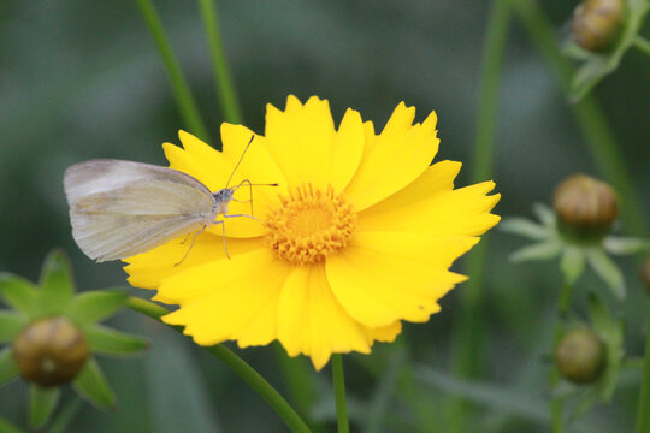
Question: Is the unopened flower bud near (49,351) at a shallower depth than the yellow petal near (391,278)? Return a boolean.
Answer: True

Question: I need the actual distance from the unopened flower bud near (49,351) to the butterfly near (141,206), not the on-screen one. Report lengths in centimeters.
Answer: 5.3 cm.

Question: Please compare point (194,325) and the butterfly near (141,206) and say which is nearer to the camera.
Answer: Point (194,325).

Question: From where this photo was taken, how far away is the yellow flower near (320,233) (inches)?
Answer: 8.0 in.

